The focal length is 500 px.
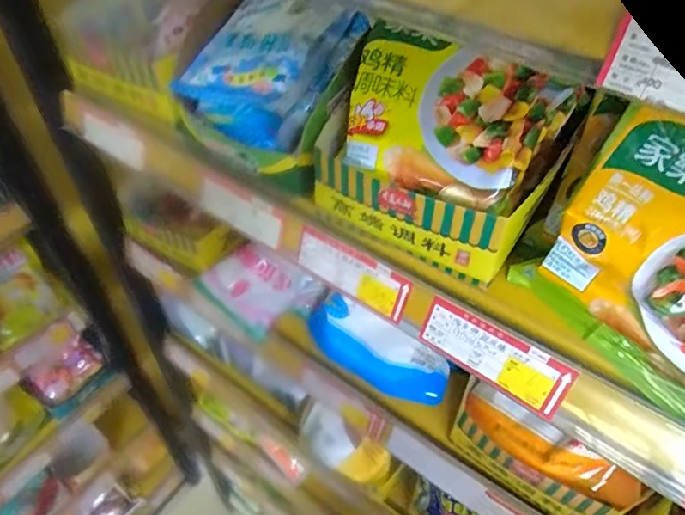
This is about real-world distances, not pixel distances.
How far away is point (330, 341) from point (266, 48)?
27.7cm

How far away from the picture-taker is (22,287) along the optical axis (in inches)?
31.06

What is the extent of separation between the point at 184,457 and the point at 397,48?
135.7cm

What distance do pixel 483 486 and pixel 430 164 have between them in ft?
0.977

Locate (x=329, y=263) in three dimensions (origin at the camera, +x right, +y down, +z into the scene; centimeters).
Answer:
(-1.0, 0.4, 36.9)

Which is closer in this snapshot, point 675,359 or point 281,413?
point 675,359

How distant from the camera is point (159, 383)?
1.303 meters

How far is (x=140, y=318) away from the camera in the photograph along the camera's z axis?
3.822 feet

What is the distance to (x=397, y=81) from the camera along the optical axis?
0.323 metres

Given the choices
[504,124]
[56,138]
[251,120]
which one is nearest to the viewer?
[504,124]

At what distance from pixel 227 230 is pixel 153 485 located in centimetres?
101.2

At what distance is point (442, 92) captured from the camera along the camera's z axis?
12.72 inches

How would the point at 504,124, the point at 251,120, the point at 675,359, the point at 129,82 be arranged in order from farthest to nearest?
the point at 129,82
the point at 251,120
the point at 504,124
the point at 675,359

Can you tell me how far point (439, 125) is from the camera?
1.045 feet

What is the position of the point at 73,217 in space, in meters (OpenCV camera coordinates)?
(-0.491, -0.074, 0.914)

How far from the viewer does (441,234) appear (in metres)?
0.307

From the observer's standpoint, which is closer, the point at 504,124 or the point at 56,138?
the point at 504,124

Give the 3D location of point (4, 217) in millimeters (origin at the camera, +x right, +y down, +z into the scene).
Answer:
(-433, -52, 642)

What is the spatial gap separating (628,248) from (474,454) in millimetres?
235

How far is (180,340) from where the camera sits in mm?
767

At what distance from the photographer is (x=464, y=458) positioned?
17.46 inches

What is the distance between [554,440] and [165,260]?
448mm

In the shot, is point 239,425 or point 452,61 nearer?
point 452,61
